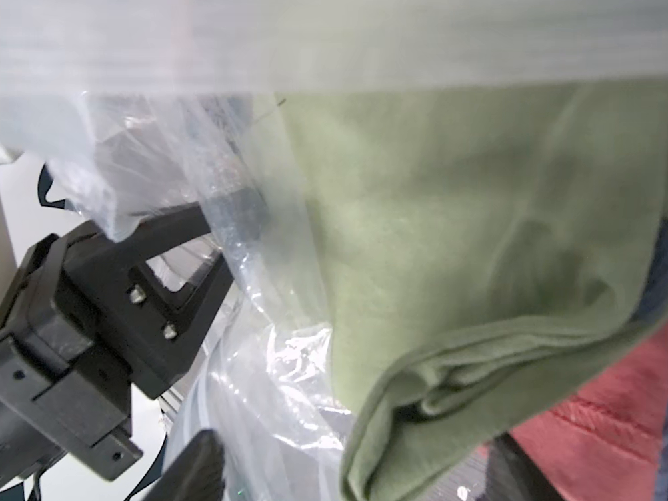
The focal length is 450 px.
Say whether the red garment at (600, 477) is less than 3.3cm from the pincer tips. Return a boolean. false
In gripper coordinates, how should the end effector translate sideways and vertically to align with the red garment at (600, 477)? right 5.9cm, down 2.6cm
